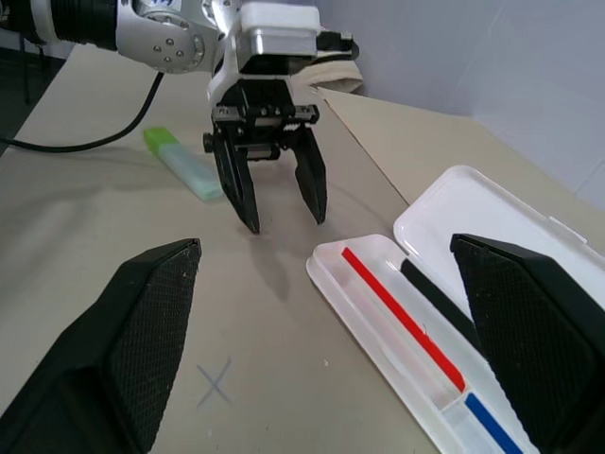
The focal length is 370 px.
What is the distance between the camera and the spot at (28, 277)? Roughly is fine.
Around 23 centimetres.
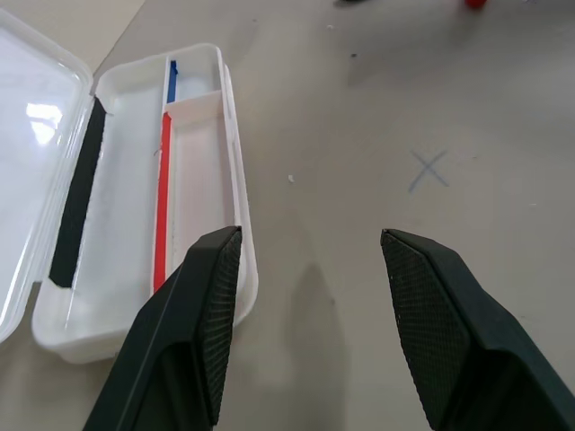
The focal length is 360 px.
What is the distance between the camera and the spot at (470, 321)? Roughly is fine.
Around 6 centimetres.
